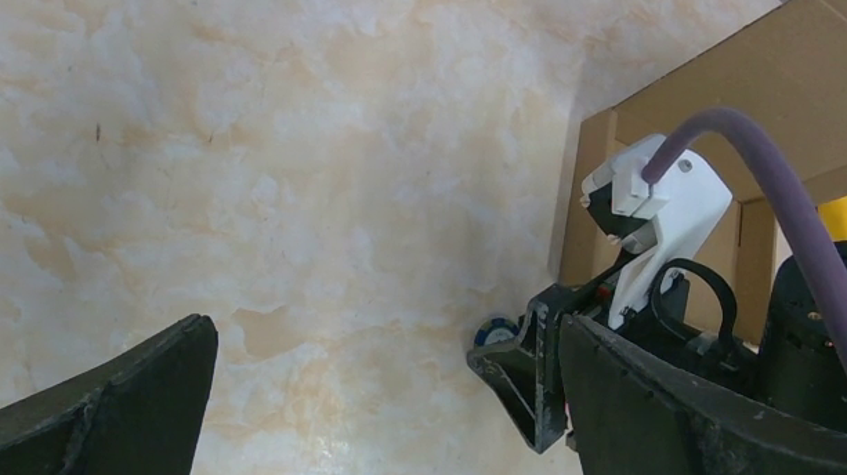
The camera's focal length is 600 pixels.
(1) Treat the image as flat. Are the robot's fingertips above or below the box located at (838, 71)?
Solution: The robot's fingertips appear below the box located at (838, 71) in the image.
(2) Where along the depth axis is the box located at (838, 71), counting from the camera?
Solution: The box sits about 14.5 inches away.
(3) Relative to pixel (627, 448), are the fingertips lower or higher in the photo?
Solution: The fingertips are higher in the photo.
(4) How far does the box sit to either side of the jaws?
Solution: My estimate is 11.1 inches right.
